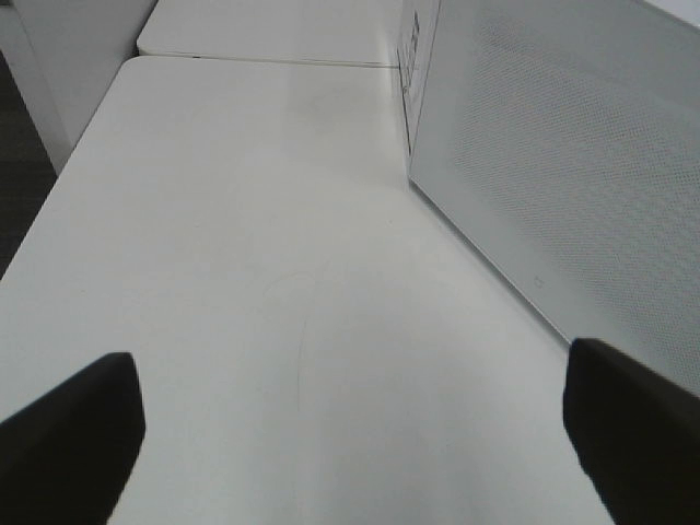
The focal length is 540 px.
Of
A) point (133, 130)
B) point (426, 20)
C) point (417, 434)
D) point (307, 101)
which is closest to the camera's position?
point (417, 434)

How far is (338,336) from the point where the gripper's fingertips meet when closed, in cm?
28.9

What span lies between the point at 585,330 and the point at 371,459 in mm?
178

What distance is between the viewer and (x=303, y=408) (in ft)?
1.200

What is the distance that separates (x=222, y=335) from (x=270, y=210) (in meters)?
0.136

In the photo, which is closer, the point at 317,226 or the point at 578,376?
the point at 578,376

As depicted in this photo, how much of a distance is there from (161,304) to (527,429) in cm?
28.1

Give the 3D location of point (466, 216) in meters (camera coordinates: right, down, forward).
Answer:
(0.102, -0.019, 0.466)

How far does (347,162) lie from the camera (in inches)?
21.50

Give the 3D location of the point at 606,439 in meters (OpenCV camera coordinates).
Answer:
(0.050, 0.039, 0.105)

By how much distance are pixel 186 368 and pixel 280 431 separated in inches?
3.27

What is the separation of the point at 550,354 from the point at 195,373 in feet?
0.851

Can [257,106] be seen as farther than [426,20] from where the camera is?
Yes

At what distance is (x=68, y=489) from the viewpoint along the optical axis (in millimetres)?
92

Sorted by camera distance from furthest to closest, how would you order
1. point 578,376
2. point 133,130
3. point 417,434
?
point 133,130, point 417,434, point 578,376

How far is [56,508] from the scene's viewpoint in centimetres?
8.9

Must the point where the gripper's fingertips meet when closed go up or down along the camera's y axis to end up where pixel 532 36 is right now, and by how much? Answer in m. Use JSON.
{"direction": "up", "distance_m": 0.159}

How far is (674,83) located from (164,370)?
35.6cm

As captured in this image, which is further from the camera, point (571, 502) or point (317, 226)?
point (317, 226)

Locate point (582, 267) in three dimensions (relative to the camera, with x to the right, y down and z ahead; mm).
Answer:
(160, 20, 372)

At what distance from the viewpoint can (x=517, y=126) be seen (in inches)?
14.93

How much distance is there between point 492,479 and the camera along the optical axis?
0.341 meters

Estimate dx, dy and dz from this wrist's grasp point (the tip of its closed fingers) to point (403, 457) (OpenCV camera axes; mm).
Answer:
(35, 108, 226)

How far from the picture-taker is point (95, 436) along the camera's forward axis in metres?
0.100

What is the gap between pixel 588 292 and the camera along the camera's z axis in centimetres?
37.5

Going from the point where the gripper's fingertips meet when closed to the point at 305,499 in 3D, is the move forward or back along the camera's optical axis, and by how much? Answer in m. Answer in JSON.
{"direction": "forward", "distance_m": 0.206}

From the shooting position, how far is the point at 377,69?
66.7cm
